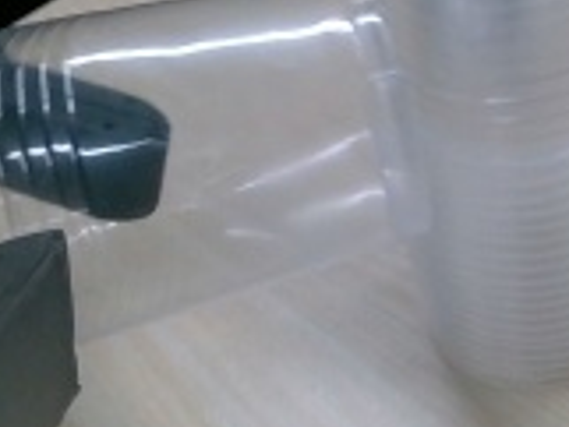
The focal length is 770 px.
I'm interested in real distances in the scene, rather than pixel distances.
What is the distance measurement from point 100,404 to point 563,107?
0.614 feet

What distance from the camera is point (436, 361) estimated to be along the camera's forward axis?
24.6 cm

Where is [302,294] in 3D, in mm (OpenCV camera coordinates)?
(7, 30, 282)

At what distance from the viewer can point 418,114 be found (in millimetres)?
177

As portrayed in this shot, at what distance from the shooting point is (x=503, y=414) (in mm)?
226

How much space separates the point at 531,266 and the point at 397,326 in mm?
75

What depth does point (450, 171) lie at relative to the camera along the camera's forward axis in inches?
7.06

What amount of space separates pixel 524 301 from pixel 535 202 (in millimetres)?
34

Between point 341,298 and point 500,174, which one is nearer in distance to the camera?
point 500,174

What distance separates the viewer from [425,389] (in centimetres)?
23.9

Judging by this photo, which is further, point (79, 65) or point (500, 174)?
point (500, 174)

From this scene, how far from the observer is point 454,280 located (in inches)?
8.14

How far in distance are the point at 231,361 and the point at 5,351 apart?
197 mm

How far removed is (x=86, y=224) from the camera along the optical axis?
14.0 centimetres

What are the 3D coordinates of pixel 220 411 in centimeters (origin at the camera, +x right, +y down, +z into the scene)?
(-2.1, 6.6, 25.5)

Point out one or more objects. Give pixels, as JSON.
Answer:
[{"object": "cup", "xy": [256, 188]}]

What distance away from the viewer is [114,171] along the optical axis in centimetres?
14.3

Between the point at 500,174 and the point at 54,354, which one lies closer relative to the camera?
the point at 54,354
